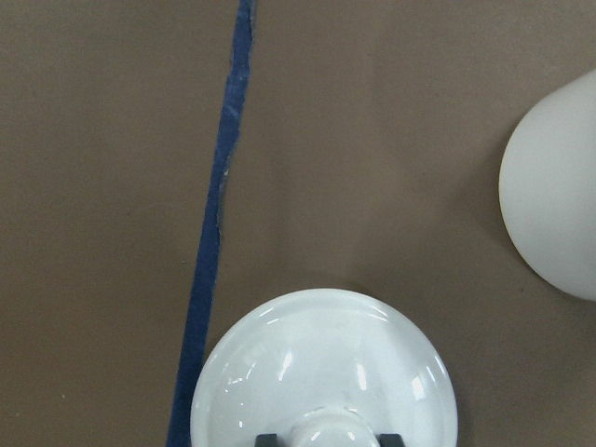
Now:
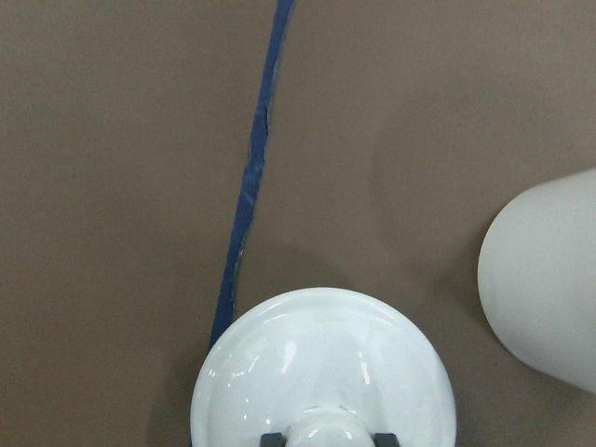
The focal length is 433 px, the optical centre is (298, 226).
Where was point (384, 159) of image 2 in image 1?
[386, 62]
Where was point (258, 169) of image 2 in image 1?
[242, 79]
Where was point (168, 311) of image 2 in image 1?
[147, 241]
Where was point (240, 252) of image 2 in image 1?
[225, 172]
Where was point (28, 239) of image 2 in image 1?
out of view
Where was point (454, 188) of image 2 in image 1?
[469, 92]
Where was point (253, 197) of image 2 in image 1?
[238, 111]
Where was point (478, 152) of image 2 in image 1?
[495, 49]
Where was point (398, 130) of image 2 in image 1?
[401, 28]
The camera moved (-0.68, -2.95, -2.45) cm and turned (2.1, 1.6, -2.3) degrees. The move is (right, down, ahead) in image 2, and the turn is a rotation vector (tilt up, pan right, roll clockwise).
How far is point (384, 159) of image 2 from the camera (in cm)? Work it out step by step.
Match in image 1: (386, 62)
Lens distortion: small
Without the rotation = (386, 62) rotated by (-2.1, -1.6, 2.3) degrees = (378, 84)
Shift in y = 84 - 159 = -75 px
Pixels from centre = 84 - 226 = -142 px
Depth = (focal length × move down - pixels from centre × move ahead) / shift = (433 × (-2.95) - (-142) × (-2.45)) / (-75) = (-1277.35 - 347.9) / (-75) = -1625.25 / (-75) = 21.7 cm
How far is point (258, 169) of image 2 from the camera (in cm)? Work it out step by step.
Match in image 1: (242, 79)
Lens distortion: small
Without the rotation = (242, 79) rotated by (-2.1, -1.6, 2.3) degrees = (236, 94)
Shift in y = 94 - 169 = -75 px
Pixels from centre = 94 - 226 = -132 px
Depth = (focal length × move down - pixels from centre × move ahead) / shift = (433 × (-2.95) - (-132) × (-2.45)) / (-75) = (-1277.35 - 323.4) / (-75) = -1600.75 / (-75) = 21.3 cm
